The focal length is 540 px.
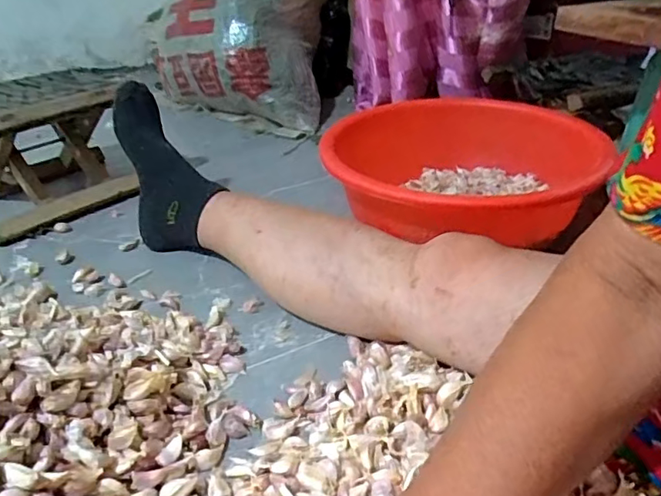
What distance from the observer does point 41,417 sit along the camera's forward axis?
41.3 centimetres

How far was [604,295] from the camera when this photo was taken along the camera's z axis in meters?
0.306

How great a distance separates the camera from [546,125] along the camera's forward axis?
0.824 metres

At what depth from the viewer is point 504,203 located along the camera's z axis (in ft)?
1.904

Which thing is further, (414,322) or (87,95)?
(87,95)

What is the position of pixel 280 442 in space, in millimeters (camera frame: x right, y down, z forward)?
(-43, 168, 465)

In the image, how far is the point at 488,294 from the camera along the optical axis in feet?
1.546

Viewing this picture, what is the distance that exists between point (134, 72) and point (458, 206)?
1235 millimetres

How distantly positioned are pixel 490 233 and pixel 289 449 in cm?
33.0

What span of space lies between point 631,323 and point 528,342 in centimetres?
5.5

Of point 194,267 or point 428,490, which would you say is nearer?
point 428,490

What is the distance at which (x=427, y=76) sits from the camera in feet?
3.298

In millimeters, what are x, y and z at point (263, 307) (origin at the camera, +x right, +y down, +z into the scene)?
(-79, 70, 637)

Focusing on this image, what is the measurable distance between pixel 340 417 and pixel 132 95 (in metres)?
0.514

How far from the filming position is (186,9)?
1055mm

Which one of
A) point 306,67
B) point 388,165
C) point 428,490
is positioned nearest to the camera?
point 428,490

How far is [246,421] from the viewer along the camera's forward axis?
0.485 meters

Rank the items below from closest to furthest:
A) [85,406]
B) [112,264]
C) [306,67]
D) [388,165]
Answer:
[85,406], [112,264], [388,165], [306,67]

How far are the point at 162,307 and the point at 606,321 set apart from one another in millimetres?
485

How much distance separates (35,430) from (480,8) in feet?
2.897

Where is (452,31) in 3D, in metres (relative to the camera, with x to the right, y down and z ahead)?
(0.210, -0.374, 0.931)

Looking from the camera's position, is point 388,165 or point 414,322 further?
point 388,165

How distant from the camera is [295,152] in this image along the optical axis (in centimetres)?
102.4
